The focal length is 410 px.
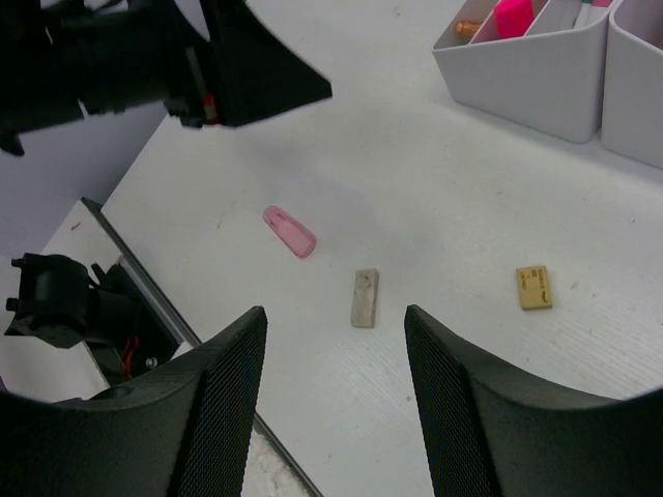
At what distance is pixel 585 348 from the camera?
0.297 metres

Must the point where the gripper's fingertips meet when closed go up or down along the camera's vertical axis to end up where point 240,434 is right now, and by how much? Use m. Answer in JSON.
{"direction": "down", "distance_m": 0.030}

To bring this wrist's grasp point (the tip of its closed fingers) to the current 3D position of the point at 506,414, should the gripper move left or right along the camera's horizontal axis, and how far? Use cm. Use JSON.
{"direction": "right", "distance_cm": 2.7}

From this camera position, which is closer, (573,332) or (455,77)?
(573,332)

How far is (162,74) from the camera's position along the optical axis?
0.245m

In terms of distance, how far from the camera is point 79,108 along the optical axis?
0.780 ft

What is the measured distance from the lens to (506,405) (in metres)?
0.062

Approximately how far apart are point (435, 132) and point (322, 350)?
0.811ft

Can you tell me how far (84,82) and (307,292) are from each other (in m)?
0.266

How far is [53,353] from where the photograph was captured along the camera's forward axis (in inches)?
23.47

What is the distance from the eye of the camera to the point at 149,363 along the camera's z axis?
47.8 centimetres

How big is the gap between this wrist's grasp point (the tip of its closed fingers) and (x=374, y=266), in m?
0.252

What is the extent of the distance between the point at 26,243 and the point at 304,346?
557 mm

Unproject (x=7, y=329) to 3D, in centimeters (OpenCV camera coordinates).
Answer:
(-33.3, 7.5, 40.4)

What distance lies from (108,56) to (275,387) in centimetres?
31.3

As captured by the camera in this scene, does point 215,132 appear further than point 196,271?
Yes

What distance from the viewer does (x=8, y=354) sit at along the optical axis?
653 mm

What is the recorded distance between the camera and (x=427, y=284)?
14.52 inches

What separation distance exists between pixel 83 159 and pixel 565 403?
0.774 m

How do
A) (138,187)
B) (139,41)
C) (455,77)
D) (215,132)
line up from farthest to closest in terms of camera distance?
(138,187), (215,132), (455,77), (139,41)

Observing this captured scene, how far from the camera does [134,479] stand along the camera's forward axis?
0.059 meters

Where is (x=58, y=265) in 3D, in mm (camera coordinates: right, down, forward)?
(-299, 11, 428)

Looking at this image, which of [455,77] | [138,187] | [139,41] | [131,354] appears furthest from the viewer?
[138,187]

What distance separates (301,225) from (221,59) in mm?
240

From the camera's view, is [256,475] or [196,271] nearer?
[256,475]

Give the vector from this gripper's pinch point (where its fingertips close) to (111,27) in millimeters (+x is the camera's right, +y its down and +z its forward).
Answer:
(-126, -145, 76)

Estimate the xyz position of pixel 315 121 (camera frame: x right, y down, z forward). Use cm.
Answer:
(-3.0, -16.3, 49.9)
